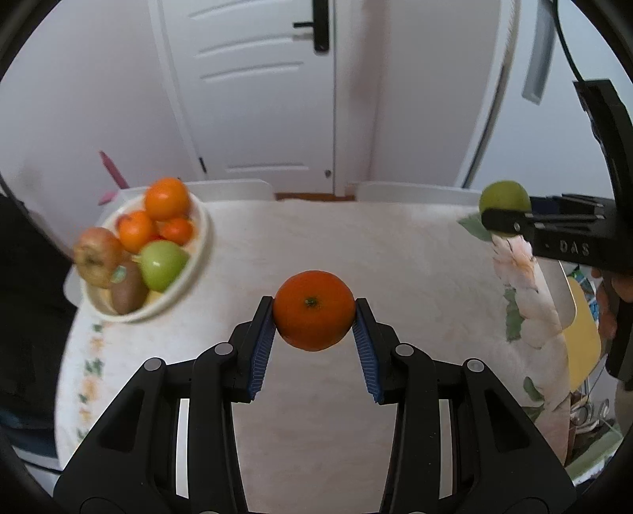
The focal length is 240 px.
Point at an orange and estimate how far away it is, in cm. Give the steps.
Position in the image: (315, 310)
Edges: (277, 328), (351, 291)
Size in the image = √((351 - 277)² + (328 - 291)²) = 83 px
Real size ≈ 3.6 cm
Distance = focal length · real size / size in the image = 240 · 3.6 / 83 = 10.4 cm
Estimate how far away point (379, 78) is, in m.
0.837
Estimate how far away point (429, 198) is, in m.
0.283
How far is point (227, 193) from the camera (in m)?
0.298
